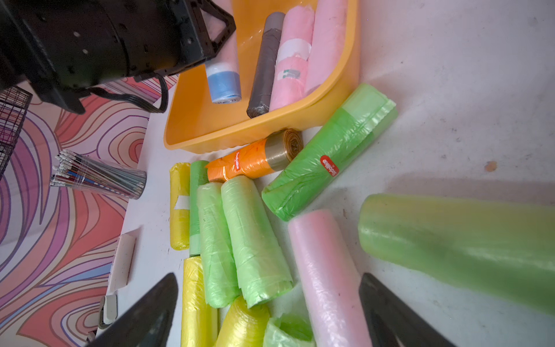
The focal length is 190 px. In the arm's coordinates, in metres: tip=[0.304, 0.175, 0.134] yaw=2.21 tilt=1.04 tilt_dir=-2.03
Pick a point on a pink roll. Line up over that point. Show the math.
Pink roll: at (327, 276)
Where the gripper would land: (333, 277)
Offset right in the image ≈ -0.005 m
Offset up in the image ≈ 0.000 m
Image right, in the arm's axes = (cos(yaw), sin(yaw)) = (cos(2.21), sin(2.21)) = (-0.597, 0.803)
Image up, in the arm's axes = (-sin(yaw), cos(yaw)) = (-0.803, -0.597)
Move = offset right × image right + offset up × image up = -0.005 × (-0.597, 0.803) + 0.000 × (-0.803, -0.597) = (0.003, -0.004) m
Target = tip + move = (0.304, 0.175) + (0.003, -0.004) = (0.307, 0.171) m
Length of the move = √(0.003² + (-0.004)²) = 0.005 m
Lined up before the move (within 0.02 m)? 0.005 < 0.02, so yes
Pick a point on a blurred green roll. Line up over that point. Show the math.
Blurred green roll: at (465, 249)
Where the gripper would land: (333, 277)
Offset right in the image ≈ 0.083 m
Offset up in the image ≈ 0.016 m
Image right, in the arm's axes = (cos(yaw), sin(yaw)) = (cos(2.21), sin(2.21)) = (-0.597, 0.803)
Image up, in the arm's axes = (-sin(yaw), cos(yaw)) = (-0.803, -0.597)
Move = offset right × image right + offset up × image up = 0.083 × (-0.597, 0.803) + 0.016 × (-0.803, -0.597) = (-0.062, 0.057) m
Target = tip + move = (0.304, 0.175) + (-0.062, 0.057) = (0.242, 0.232) m
Length of the move = √((-0.062)² + 0.057²) = 0.084 m
Lined up before the move (within 0.02 m)? 0.084 ≥ 0.02, so no
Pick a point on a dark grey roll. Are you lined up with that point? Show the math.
Dark grey roll: at (264, 65)
Where the gripper would land: (333, 277)
Offset right in the image ≈ -0.063 m
Offset up in the image ≈ 0.255 m
Image right, in the arm's axes = (cos(yaw), sin(yaw)) = (cos(2.21), sin(2.21)) = (-0.597, 0.803)
Image up, in the arm's axes = (-sin(yaw), cos(yaw)) = (-0.803, -0.597)
Move = offset right × image right + offset up × image up = -0.063 × (-0.597, 0.803) + 0.255 × (-0.803, -0.597) = (-0.167, -0.203) m
Target = tip + move = (0.304, 0.175) + (-0.167, -0.203) = (0.137, -0.028) m
Length of the move = √((-0.167)² + (-0.203)²) = 0.263 m
Lined up (within 0.02 m)? 0.263 ≥ 0.02, so no
